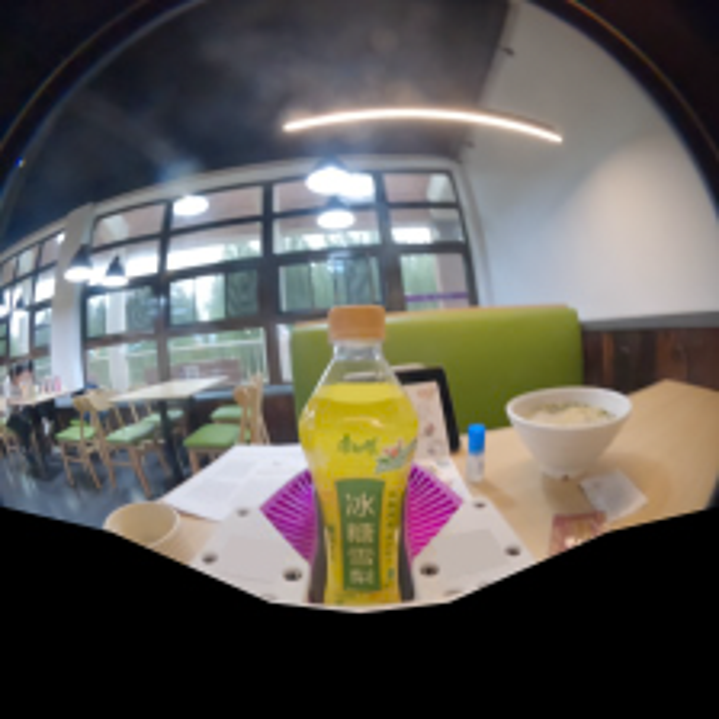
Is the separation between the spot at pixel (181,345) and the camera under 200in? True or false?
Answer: true
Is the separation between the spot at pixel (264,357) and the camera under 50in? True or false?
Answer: false
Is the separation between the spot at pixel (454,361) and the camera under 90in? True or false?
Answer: true
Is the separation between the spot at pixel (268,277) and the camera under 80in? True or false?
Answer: false
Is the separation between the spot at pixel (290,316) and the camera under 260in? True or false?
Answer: true
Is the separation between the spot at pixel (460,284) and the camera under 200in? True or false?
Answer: true
